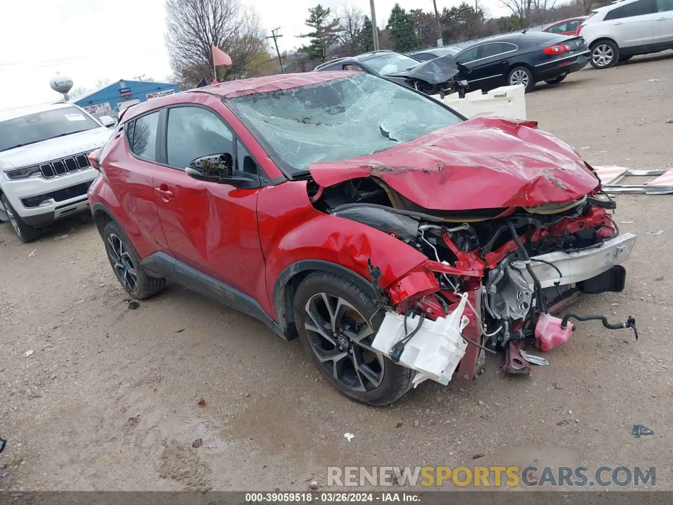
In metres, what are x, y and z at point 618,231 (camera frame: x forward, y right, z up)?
(3.45, 1.89, 0.14)

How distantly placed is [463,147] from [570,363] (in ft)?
4.73

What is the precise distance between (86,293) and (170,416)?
2877mm

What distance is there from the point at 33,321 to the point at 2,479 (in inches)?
96.6

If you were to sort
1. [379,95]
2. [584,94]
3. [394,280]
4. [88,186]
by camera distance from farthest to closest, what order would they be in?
[584,94] → [88,186] → [379,95] → [394,280]

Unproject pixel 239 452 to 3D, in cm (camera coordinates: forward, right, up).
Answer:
(287, -54, -111)

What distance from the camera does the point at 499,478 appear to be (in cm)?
242

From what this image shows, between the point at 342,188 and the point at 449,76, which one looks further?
the point at 449,76

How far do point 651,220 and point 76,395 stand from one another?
4998 mm

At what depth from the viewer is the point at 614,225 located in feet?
10.9

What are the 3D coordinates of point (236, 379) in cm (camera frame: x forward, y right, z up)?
(355, -69, -87)

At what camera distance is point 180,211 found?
12.2 ft

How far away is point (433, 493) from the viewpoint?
7.93 ft

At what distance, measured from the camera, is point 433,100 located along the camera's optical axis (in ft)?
14.2

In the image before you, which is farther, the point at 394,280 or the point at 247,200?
the point at 247,200

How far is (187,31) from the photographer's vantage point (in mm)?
41906

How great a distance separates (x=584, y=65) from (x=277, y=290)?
12.6m

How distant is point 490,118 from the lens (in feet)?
12.7

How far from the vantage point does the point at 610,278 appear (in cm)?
326

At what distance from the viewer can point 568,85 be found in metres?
13.5

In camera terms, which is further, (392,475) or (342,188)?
(342,188)

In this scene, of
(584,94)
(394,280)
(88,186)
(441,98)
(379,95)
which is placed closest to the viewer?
(394,280)

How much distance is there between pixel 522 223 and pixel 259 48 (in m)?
46.5
